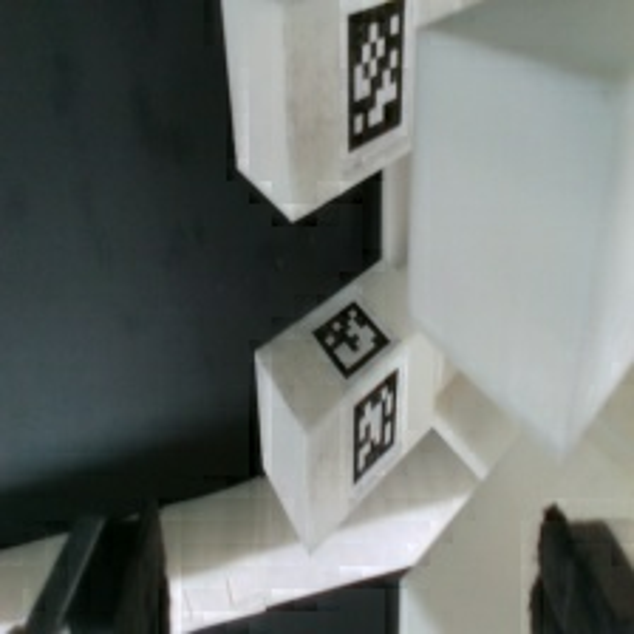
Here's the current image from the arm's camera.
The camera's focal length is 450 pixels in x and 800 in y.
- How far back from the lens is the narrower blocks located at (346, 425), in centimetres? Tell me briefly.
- I'd say 14.4 centimetres.
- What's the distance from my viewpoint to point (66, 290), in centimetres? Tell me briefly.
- I'd estimate 19.7 centimetres.
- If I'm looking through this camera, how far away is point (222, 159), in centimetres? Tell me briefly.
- Estimated at 18.5 centimetres.
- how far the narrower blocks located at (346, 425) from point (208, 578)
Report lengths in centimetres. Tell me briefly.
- They're about 10.2 centimetres apart.
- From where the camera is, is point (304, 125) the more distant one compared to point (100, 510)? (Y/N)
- N
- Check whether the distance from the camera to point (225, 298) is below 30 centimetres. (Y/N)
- Y
